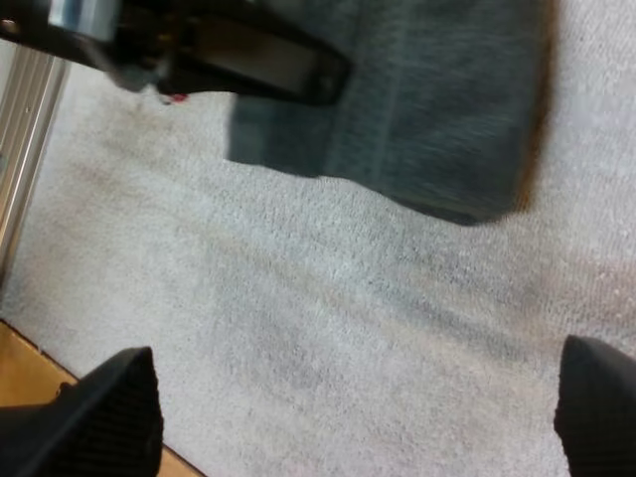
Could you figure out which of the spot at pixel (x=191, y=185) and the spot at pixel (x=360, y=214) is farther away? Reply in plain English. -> The spot at pixel (x=191, y=185), it's more distant.
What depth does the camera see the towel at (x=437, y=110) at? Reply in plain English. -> Estimated at 12.7 inches.
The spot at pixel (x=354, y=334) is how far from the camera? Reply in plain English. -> That's 15.0 inches.
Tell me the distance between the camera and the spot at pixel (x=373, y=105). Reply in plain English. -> About 13.4 inches.
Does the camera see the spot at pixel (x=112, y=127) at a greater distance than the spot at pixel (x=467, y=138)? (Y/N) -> Y
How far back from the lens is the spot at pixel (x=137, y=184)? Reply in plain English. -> About 20.2 inches.
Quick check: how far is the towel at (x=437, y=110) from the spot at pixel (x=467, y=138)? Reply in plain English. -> That's roughly 0.9 inches.
